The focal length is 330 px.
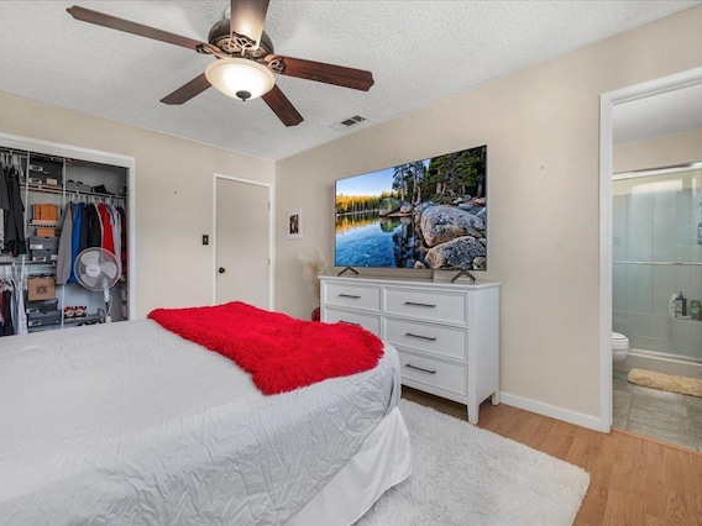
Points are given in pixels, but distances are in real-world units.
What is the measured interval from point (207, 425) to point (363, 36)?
2128 millimetres

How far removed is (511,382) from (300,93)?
268 cm

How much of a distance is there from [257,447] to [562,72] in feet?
8.89

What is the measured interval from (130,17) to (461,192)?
229 centimetres

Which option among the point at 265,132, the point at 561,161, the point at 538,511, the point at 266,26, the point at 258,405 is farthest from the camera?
the point at 265,132

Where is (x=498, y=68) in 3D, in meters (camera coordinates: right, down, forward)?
(1.01, -1.34, 2.32)

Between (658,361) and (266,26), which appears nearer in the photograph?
(266,26)

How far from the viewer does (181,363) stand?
4.01 feet

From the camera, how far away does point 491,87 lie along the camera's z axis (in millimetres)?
2485

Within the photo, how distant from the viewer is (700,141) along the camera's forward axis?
309cm

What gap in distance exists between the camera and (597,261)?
207 cm

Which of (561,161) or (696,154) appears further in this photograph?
(696,154)

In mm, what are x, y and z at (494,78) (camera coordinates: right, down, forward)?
(1039, -1341, 2442)

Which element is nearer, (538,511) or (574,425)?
(538,511)

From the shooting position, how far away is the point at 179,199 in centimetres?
351

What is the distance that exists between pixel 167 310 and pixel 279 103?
1.45 meters

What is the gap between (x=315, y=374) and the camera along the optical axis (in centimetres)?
113

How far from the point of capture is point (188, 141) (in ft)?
11.7

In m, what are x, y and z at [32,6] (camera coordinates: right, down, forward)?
(-1.68, -1.35, 1.69)

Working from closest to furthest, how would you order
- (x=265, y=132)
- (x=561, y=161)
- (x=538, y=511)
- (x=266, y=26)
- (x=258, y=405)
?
1. (x=258, y=405)
2. (x=538, y=511)
3. (x=266, y=26)
4. (x=561, y=161)
5. (x=265, y=132)

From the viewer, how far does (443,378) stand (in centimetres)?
223

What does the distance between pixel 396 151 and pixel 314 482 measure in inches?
107

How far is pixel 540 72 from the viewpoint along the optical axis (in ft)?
7.46
